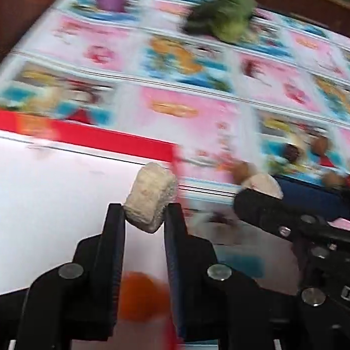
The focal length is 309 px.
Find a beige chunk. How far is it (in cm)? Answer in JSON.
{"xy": [151, 200], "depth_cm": 11.1}
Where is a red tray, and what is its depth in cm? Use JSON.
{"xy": [41, 132], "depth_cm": 24.9}
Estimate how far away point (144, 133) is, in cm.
31.1
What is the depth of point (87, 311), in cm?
6.5
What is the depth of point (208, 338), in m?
0.063
